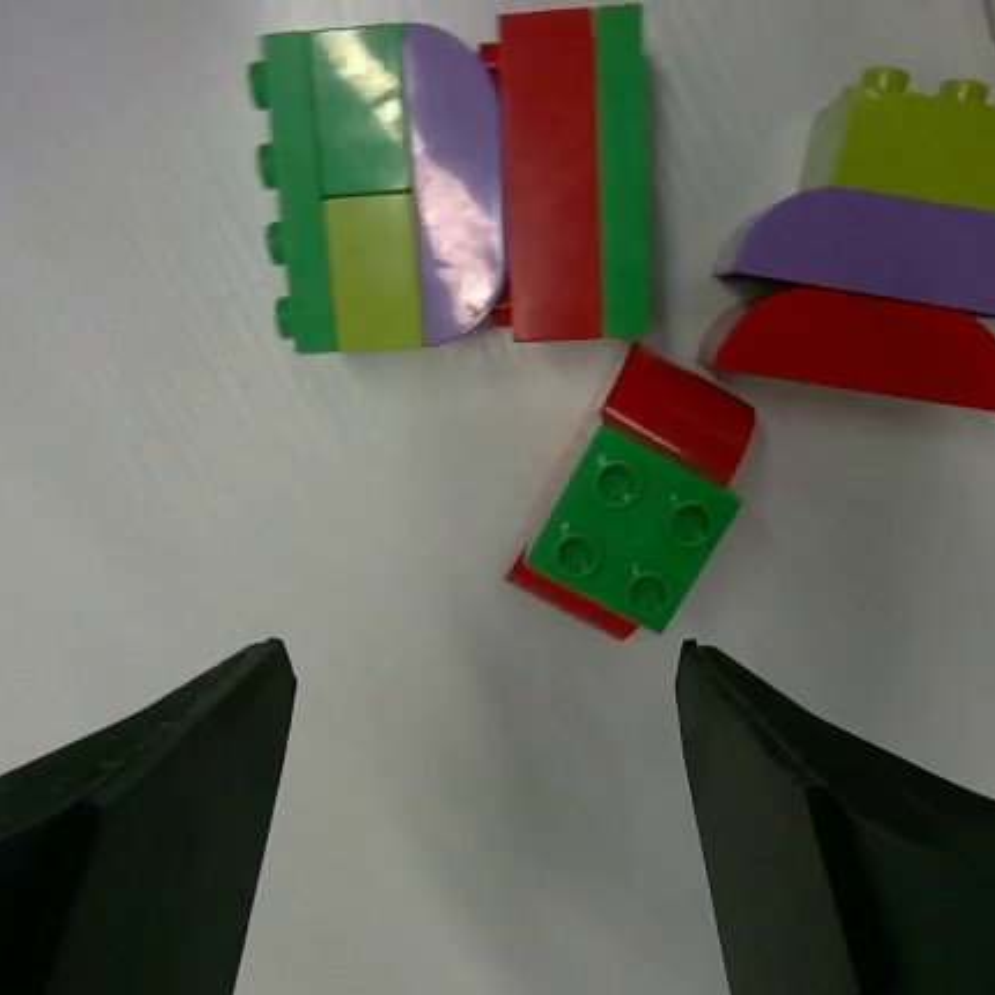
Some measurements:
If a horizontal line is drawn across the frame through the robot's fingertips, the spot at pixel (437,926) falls below it.
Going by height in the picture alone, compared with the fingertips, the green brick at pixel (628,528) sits higher.
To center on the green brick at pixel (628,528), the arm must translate right.
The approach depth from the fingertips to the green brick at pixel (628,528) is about 3.5 cm.
